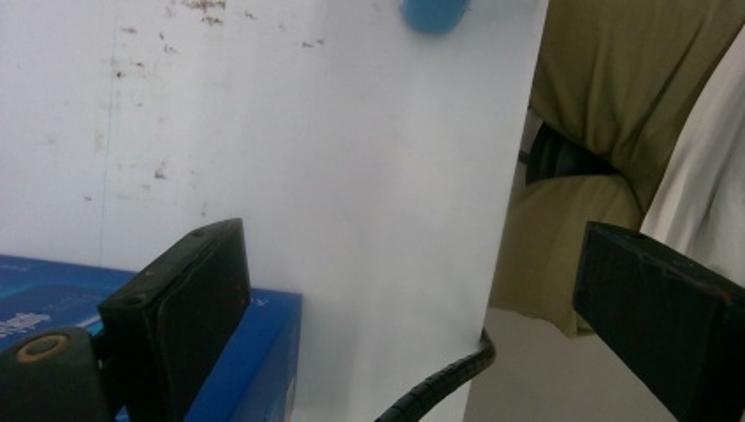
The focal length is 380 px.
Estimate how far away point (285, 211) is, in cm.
27.9
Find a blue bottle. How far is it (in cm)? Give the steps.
Position in the image: (433, 16)
Edges: (405, 16), (461, 16)
Size in the image = 461 - 405 = 56 px
Actual size ≈ 3.6 cm
Depth = focal length × actual size / size in the image = 380 × 3.6 / 56 = 24.4 cm
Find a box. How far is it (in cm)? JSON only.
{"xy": [53, 292], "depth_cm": 23.2}
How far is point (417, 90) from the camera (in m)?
0.266
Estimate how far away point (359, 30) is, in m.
0.262
